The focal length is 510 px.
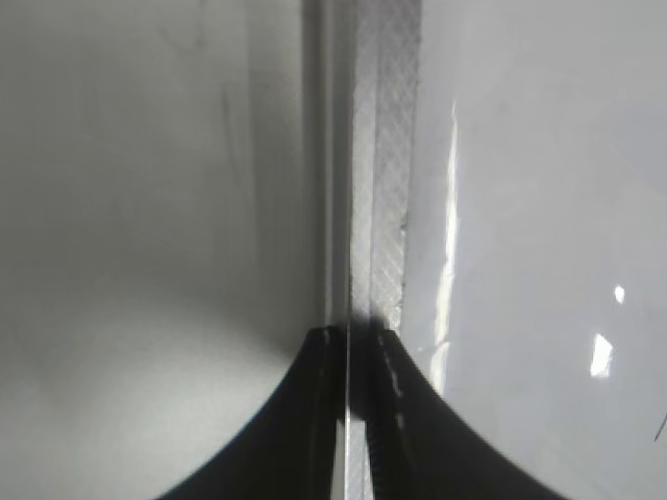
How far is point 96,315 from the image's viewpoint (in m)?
0.104

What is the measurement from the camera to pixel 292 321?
4.79 inches

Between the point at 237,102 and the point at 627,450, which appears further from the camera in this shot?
the point at 627,450

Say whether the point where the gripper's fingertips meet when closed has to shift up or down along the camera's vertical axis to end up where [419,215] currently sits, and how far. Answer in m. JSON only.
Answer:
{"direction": "up", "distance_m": 0.040}

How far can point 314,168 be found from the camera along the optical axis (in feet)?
0.363

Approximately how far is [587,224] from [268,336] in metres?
0.093

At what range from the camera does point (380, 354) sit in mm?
104

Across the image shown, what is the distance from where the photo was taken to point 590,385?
17.0 cm

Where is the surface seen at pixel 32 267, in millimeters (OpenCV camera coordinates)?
(-56, 6, 96)

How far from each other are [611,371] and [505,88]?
0.108 m

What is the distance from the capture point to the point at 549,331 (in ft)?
0.501

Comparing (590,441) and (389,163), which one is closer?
(389,163)

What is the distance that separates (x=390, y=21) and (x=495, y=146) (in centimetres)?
4.0

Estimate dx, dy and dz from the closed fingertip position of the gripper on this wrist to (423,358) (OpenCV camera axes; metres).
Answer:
(0.022, -0.001, 0.019)

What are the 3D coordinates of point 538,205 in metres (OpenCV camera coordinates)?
(0.053, -0.007, 0.134)

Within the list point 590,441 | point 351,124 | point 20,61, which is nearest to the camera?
point 20,61

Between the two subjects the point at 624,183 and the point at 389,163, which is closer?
the point at 389,163

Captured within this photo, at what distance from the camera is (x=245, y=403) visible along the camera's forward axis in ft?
0.410

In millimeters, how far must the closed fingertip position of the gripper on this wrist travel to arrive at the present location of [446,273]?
37

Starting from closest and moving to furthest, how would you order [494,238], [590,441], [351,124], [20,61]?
[20,61] → [351,124] → [494,238] → [590,441]

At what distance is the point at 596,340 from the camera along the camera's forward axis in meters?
0.163

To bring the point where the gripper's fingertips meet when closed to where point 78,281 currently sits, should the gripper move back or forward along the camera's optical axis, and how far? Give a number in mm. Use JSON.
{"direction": "back", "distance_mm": 19}

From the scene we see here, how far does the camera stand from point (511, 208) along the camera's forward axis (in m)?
0.131

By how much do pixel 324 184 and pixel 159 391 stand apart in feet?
0.193

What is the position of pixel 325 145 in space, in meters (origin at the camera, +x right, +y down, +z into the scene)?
(-0.002, -0.019, 0.110)

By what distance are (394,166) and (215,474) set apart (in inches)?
2.80
